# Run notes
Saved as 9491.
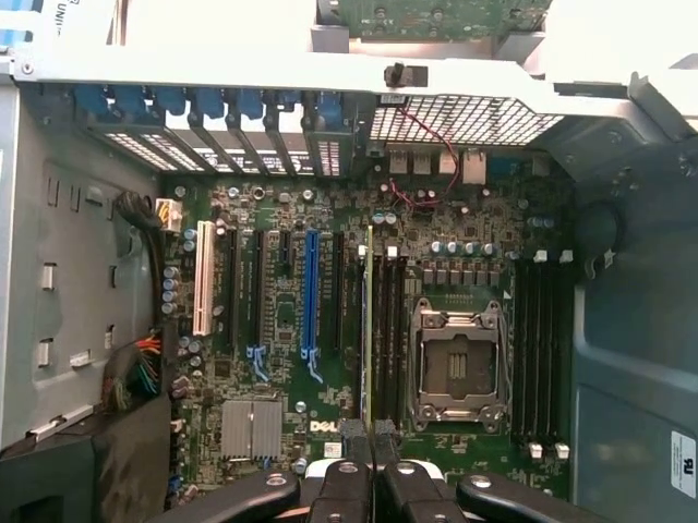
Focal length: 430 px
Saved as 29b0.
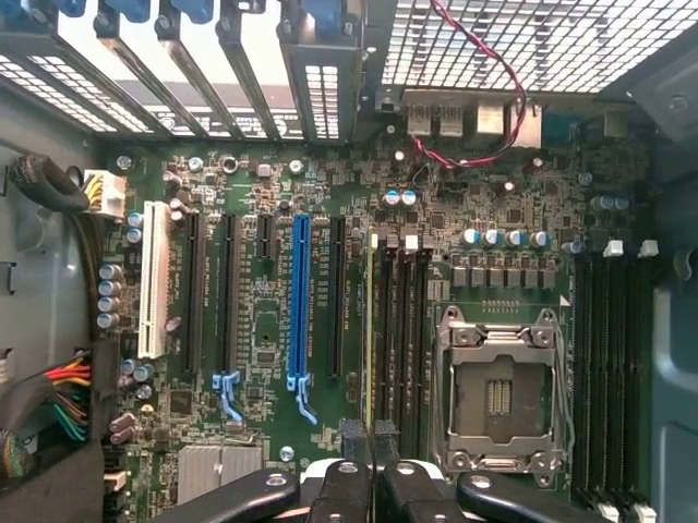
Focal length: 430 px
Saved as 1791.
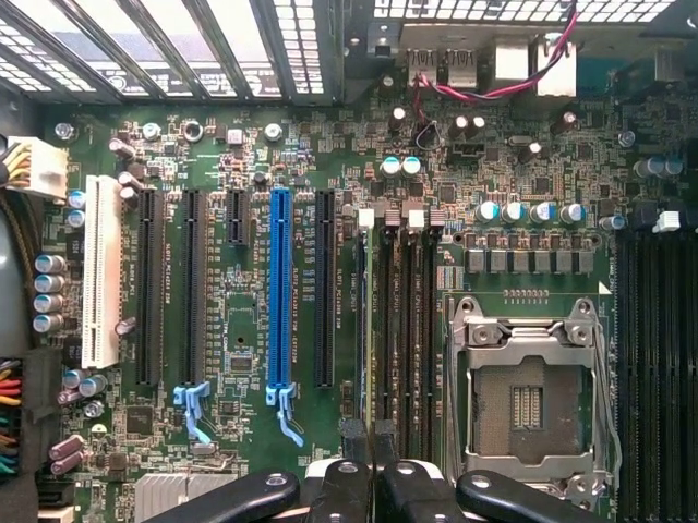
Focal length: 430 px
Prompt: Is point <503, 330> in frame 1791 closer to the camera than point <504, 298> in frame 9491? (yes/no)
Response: Yes.

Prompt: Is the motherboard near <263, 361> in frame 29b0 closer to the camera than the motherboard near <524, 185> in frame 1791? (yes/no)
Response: No.

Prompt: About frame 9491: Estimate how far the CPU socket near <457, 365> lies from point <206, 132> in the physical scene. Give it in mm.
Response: 243 mm.

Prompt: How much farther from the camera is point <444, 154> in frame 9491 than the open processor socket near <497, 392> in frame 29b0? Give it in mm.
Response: 67 mm.

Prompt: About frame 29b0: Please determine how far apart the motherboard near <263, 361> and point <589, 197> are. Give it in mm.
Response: 214 mm.

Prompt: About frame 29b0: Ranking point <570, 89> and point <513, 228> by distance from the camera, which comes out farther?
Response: Point <513, 228>.

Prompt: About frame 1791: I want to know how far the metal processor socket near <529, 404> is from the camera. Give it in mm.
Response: 204 mm.

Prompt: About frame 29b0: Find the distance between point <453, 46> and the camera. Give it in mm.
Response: 175 mm.

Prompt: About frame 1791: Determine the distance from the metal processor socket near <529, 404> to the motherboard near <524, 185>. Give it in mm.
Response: 106 mm.

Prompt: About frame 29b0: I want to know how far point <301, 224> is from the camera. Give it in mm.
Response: 243 mm.

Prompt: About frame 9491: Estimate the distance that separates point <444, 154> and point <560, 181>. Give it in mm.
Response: 105 mm.

